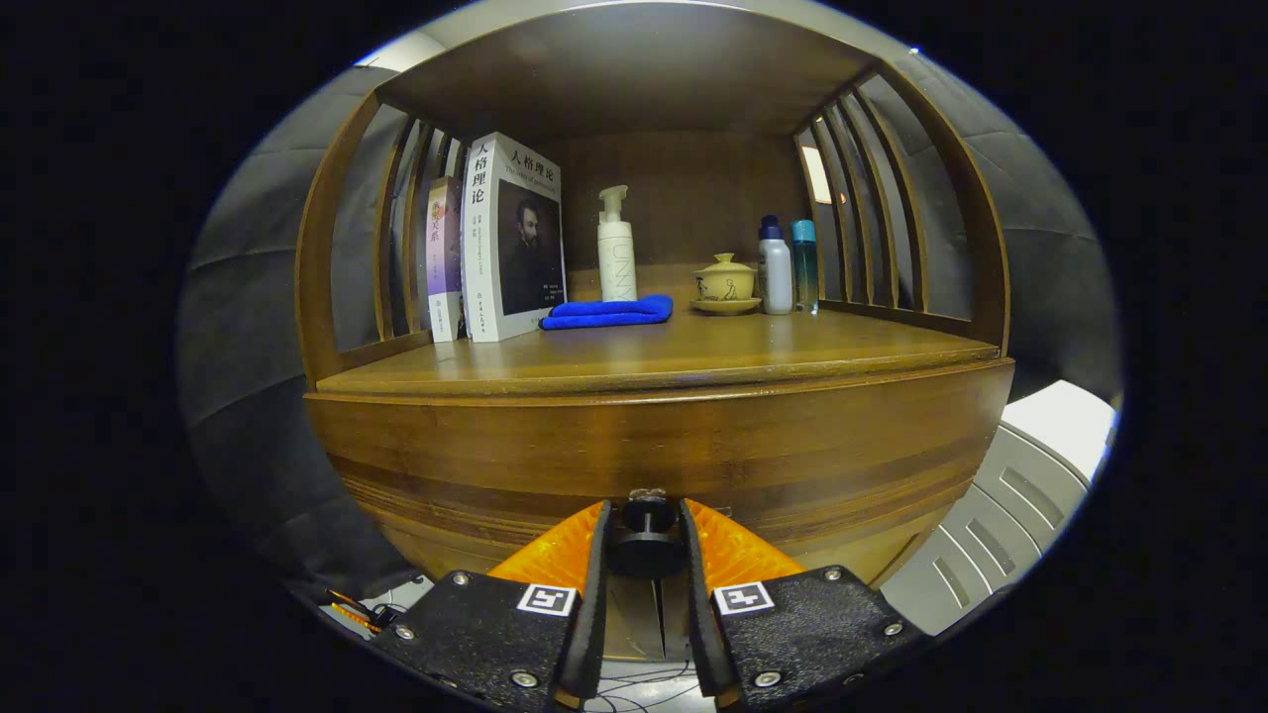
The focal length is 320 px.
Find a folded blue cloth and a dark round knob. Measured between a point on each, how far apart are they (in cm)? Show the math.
Folded blue cloth: at (610, 313), depth ≈ 34.8 cm
Dark round knob: at (646, 540), depth ≈ 11.3 cm
Gap in the image plane ≈ 15.3 cm
Depth gap = 34.8 - 11.3 = 23.5 cm
Distance = sqrt(gap in the image plane^2 + depth gap^2) = sqrt(15.3^2 + 23.5^2) = 28.0 cm
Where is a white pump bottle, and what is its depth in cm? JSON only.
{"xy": [616, 248], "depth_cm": 37.0}
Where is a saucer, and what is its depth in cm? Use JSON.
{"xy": [727, 307], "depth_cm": 36.4}
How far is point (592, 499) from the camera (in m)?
0.157
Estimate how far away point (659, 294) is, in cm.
46.9
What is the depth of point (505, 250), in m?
0.297
